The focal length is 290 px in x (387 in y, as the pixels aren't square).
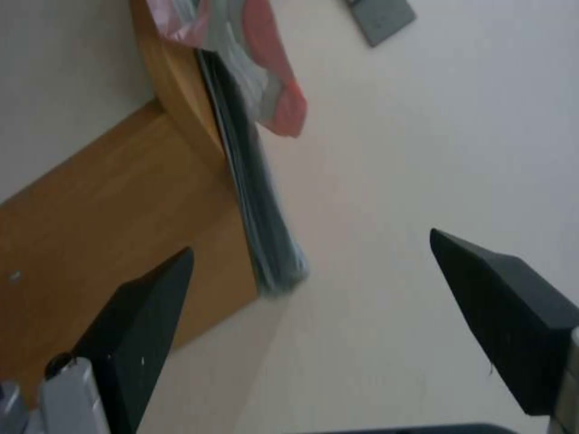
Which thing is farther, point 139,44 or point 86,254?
point 86,254

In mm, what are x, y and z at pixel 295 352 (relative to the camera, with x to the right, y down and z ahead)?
(9, 144, 417)

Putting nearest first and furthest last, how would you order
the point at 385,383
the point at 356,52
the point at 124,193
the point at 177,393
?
the point at 124,193
the point at 385,383
the point at 177,393
the point at 356,52

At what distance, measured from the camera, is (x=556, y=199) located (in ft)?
1.264

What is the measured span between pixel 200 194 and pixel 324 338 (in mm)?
266

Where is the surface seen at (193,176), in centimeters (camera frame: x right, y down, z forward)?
(-6.6, -2.1, 20.1)

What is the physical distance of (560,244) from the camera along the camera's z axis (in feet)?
1.218

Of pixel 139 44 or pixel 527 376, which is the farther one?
pixel 139 44

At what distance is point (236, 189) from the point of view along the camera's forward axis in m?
0.193

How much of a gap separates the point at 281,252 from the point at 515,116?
0.436 meters

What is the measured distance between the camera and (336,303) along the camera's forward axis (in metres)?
0.420

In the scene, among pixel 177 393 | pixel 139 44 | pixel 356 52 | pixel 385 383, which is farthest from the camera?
pixel 356 52

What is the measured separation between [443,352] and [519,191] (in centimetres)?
19.8

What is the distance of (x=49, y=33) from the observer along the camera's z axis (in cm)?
18.7

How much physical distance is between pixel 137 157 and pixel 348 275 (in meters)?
0.322

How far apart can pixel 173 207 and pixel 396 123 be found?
376mm

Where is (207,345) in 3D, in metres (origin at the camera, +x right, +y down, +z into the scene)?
(-0.127, 0.148, 0.452)

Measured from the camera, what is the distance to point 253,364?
0.427 meters

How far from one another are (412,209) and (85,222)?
393 mm

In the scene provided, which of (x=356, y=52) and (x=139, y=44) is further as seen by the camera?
(x=356, y=52)

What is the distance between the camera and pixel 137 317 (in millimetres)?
81

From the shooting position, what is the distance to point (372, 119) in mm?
480

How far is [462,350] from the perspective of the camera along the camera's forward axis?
1.207ft
